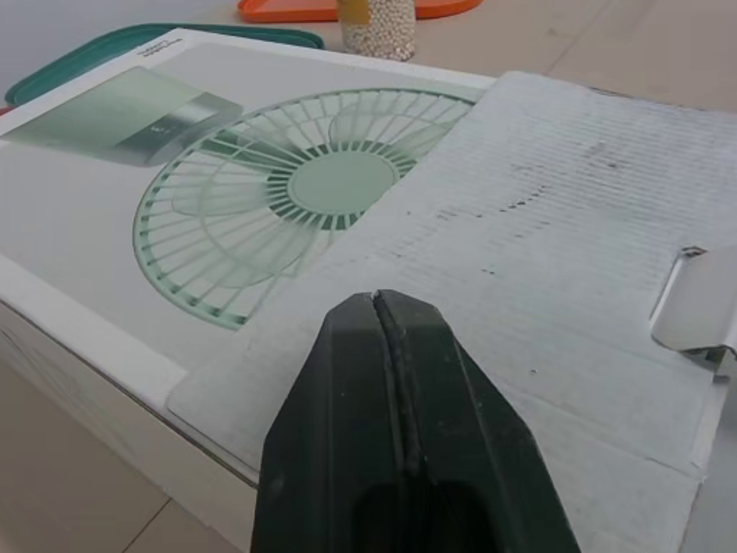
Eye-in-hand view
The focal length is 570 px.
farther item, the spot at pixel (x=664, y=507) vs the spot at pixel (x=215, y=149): The spot at pixel (x=215, y=149).
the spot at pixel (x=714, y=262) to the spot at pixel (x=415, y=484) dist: 3.4 inches.
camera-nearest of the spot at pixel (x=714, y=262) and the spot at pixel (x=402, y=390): The spot at pixel (x=402, y=390).
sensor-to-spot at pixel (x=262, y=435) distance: 3.9 inches.
